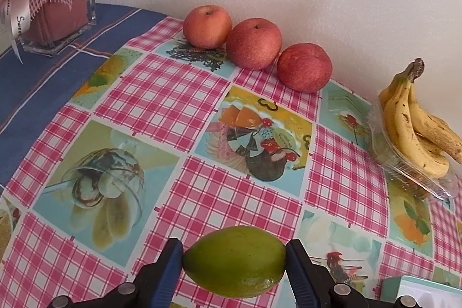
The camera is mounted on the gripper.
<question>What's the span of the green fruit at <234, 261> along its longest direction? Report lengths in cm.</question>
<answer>5.0</answer>
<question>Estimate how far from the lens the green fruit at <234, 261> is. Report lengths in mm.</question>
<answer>100</answer>
